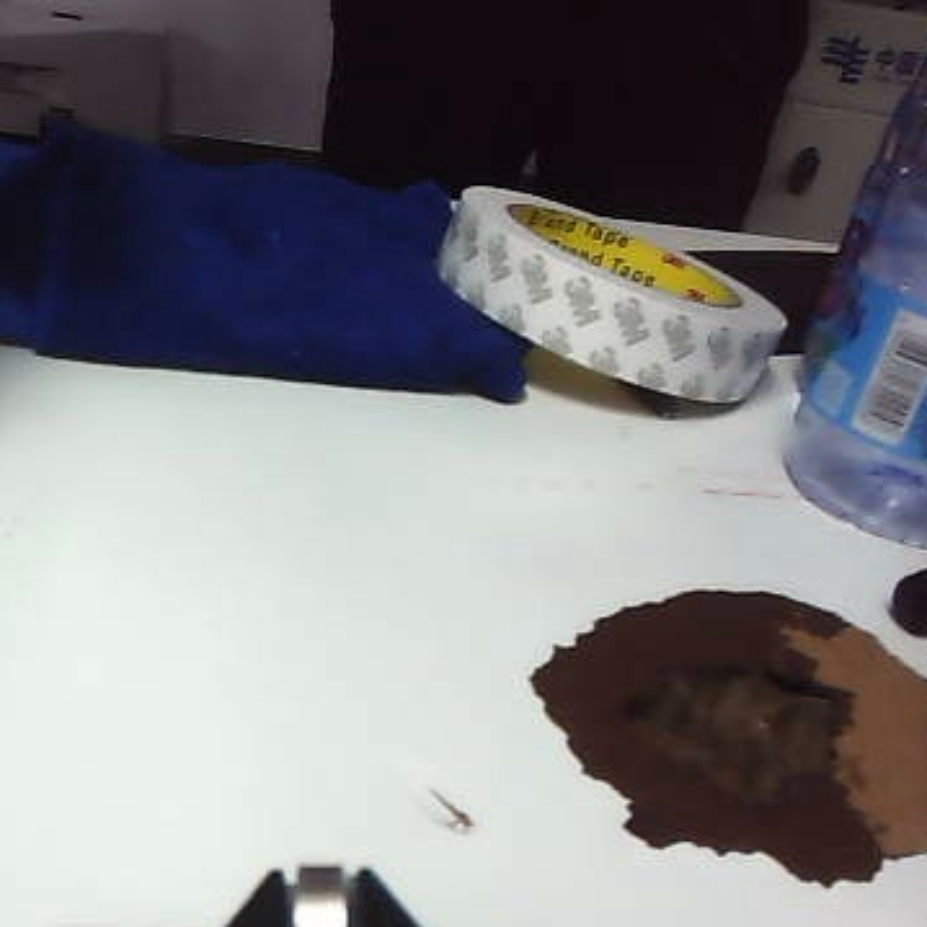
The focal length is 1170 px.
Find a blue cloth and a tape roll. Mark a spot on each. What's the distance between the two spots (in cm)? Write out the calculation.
Blue cloth: pixel (86, 244), depth: about 37.1 cm
Tape roll: pixel (649, 316), depth: about 34.7 cm
Gap in the image plane: about 17.3 cm
Depth gap = 37.1 - 34.7 = 2.4 cm
Total distance = sqrt(gap in the image plane^2 + depth gap^2) = sqrt(17.3^2 + 2.4^2) = 17.5 cm
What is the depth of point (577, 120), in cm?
72.5
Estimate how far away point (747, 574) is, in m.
0.298
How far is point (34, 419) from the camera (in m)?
0.290
